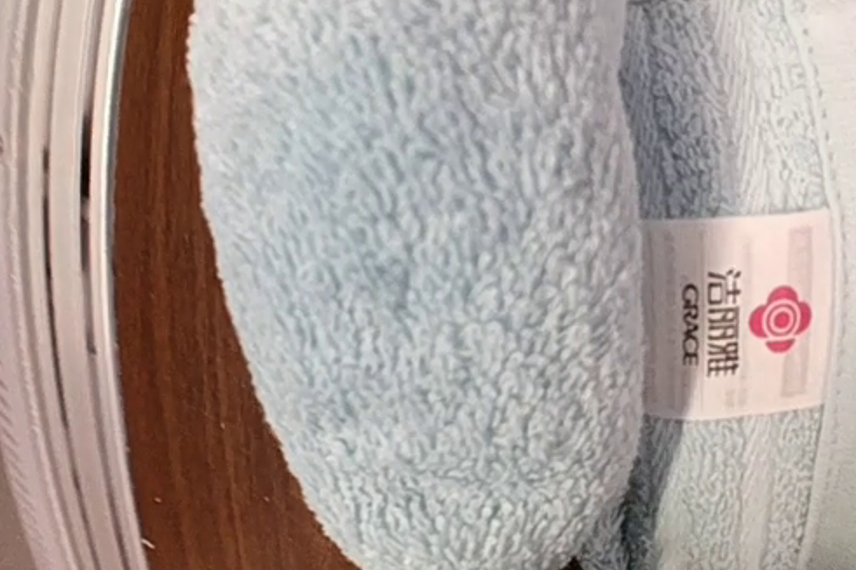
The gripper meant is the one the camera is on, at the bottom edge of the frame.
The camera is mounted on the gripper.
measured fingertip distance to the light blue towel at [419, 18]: 8.5 centimetres.
